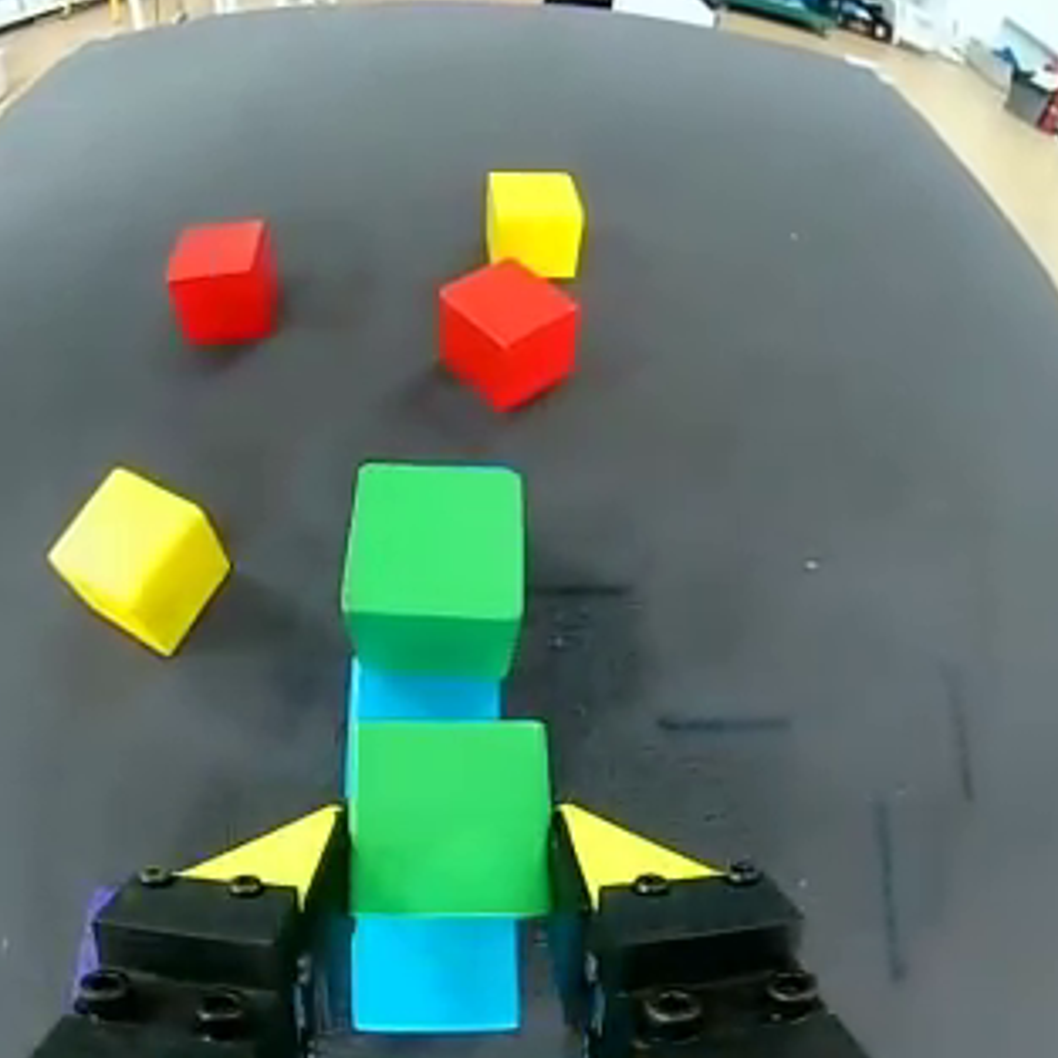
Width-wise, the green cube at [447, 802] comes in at 28 mm.
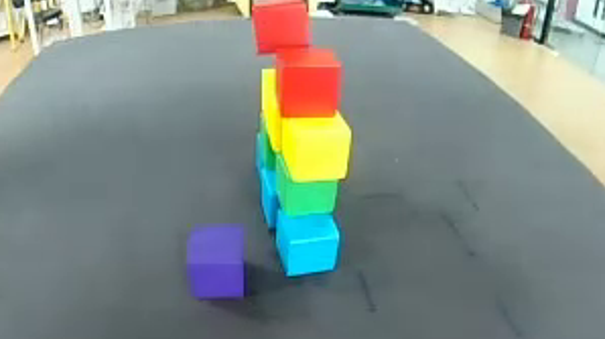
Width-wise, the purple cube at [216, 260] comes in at 30 mm.
